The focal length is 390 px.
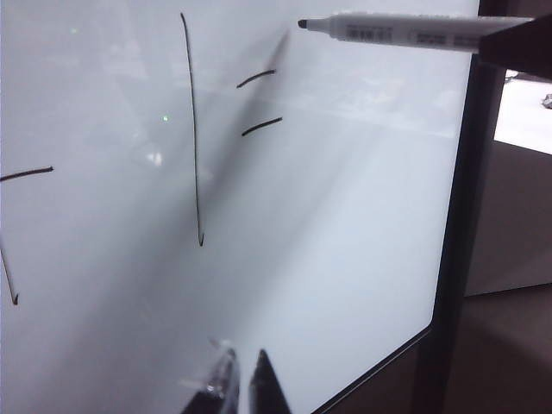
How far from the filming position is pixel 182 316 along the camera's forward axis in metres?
0.252

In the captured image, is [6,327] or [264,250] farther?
[264,250]

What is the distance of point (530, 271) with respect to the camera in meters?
1.464

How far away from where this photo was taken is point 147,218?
21.4 cm

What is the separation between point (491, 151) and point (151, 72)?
0.335m

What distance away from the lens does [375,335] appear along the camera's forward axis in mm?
417

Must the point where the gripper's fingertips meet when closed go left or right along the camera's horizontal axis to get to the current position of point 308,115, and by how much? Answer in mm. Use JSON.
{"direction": "right", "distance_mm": 26}

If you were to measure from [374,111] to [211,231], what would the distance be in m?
0.153

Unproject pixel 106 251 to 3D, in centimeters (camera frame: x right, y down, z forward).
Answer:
(-9.3, 2.3, 20.7)

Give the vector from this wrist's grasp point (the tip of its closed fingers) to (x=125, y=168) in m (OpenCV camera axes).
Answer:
(-0.070, -0.058, 0.103)

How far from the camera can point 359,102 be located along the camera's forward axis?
28.2cm

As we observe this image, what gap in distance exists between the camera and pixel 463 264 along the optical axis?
446mm

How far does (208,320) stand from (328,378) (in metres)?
0.180

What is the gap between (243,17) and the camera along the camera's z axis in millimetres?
209

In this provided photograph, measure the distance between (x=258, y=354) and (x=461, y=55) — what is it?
301 millimetres

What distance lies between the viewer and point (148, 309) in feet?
0.770

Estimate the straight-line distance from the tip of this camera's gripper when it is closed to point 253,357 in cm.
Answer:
22.9

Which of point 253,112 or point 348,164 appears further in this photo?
point 348,164

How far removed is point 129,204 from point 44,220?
0.127 ft

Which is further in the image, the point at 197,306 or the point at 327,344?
the point at 327,344

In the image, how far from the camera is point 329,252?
32.1 cm

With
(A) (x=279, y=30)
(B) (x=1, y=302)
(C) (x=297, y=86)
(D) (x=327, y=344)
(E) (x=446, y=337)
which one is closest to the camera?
(B) (x=1, y=302)

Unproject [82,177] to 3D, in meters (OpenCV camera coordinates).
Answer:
(-0.096, -0.015, 0.187)

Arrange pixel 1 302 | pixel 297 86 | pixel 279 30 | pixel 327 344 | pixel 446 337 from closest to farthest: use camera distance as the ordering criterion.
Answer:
pixel 1 302, pixel 279 30, pixel 297 86, pixel 327 344, pixel 446 337

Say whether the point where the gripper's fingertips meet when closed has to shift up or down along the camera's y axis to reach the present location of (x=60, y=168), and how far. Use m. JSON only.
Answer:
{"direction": "up", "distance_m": 0.056}

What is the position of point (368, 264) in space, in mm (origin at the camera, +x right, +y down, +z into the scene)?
(79, 52, 363)

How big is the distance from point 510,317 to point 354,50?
4.812ft
